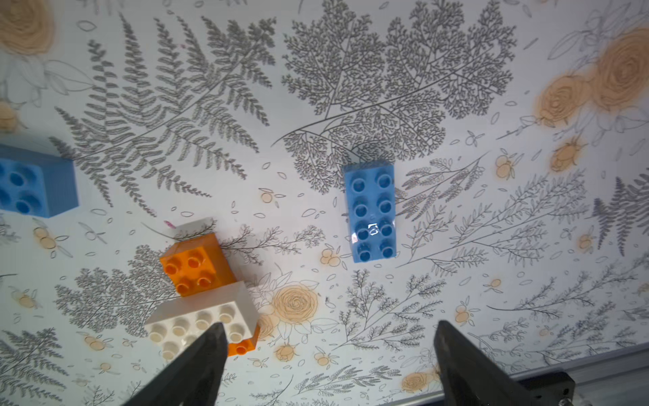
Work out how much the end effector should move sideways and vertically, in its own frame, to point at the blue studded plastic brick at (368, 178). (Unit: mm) 24 right and 38 up
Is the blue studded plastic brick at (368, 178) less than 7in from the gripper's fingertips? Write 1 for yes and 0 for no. 1
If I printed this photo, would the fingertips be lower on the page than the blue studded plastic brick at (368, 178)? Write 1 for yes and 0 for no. 1
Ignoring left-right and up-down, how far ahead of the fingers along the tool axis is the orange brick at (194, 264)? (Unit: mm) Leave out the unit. 57
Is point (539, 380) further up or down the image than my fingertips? down
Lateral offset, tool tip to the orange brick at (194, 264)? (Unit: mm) 91 left
